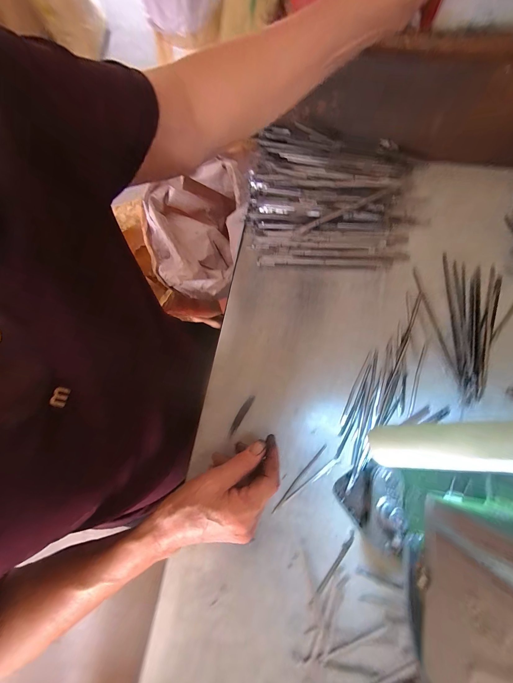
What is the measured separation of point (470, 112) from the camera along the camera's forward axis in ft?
1.194

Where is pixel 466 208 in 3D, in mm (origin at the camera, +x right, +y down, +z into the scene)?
(326, -206, 382)

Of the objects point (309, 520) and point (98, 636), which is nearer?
point (309, 520)

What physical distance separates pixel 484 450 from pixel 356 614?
263 millimetres

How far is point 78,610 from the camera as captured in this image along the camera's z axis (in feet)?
0.732

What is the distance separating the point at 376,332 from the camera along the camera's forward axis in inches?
12.99

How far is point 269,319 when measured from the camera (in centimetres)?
34.0

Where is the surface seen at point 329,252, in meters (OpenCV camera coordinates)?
(0.107, -0.130, 0.360)

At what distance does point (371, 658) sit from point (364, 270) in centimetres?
43.4

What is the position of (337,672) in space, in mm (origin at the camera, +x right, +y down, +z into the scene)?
(80, 329, 244)

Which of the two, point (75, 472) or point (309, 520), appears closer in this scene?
point (75, 472)

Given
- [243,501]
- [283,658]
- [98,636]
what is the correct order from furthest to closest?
[98,636], [283,658], [243,501]

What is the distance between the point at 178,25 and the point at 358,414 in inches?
68.80

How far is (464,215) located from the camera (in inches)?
14.93

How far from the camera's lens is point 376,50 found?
0.308m

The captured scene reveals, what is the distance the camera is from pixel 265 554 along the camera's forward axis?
27.6 centimetres

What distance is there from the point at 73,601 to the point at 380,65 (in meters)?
0.685

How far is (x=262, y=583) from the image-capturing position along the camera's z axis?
0.268 metres

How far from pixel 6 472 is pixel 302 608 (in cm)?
30.7

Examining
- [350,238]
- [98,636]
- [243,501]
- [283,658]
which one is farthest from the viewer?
[98,636]

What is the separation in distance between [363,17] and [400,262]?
9.73 inches

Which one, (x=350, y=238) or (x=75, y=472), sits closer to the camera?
(x=75, y=472)

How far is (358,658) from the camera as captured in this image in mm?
246
